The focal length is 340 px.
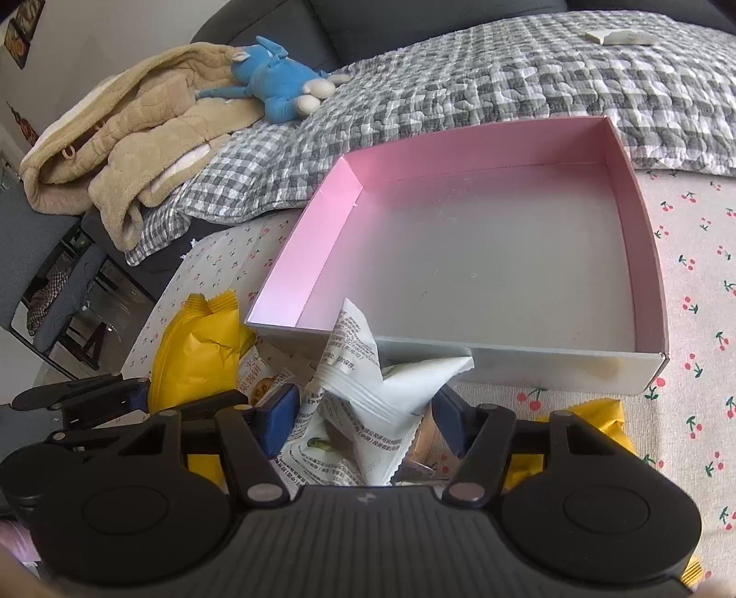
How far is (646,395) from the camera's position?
0.414 ft

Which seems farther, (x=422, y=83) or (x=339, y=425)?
(x=422, y=83)

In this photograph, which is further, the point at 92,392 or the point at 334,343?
the point at 92,392

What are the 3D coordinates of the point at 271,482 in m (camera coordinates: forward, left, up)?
(0.059, 0.018, -0.033)

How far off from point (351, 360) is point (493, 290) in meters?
0.12

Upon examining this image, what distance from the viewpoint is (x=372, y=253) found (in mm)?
280

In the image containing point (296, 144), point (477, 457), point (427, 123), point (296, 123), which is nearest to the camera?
point (477, 457)

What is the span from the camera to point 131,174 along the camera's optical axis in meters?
0.57

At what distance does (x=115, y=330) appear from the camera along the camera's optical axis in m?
1.59

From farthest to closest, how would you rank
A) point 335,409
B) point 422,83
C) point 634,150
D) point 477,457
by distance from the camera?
point 422,83 > point 634,150 > point 335,409 > point 477,457

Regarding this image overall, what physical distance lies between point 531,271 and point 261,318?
0.19 meters

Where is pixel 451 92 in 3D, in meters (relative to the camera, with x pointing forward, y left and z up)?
(0.290, -0.088, 0.225)

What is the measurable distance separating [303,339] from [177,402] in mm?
86

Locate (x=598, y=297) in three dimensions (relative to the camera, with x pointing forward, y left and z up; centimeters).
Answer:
(16.7, -13.6, 0.9)

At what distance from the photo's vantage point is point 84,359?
130.2 cm

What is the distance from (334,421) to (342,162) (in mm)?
266

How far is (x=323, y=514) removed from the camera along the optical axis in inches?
1.97

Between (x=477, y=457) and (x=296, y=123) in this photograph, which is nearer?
(x=477, y=457)

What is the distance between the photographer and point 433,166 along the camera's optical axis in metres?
0.29

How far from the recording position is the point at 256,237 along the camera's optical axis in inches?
16.82

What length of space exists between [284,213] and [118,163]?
557mm

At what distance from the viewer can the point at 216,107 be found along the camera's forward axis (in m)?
0.67

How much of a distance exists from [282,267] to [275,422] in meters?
0.18
